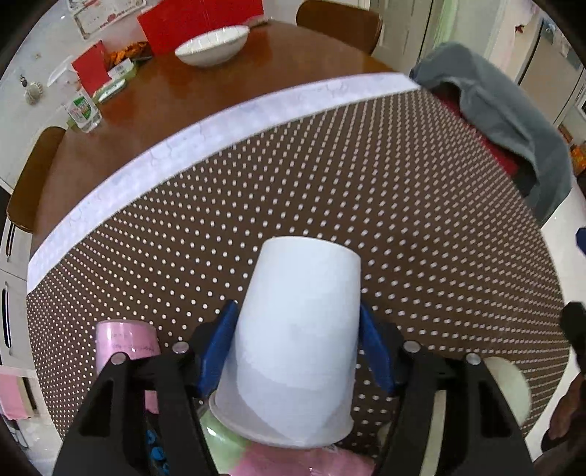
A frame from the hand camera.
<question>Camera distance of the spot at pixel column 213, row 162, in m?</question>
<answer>0.232 meters</answer>
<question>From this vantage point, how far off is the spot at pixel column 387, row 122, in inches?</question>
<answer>9.7 inches</answer>
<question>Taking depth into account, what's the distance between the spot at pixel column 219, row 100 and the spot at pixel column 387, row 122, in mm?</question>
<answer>243 millimeters</answer>
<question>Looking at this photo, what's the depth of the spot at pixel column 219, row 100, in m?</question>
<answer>0.285 meters</answer>
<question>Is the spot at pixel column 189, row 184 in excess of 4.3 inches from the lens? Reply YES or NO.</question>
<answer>YES</answer>
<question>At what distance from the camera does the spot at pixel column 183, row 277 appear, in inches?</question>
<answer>7.3 inches</answer>
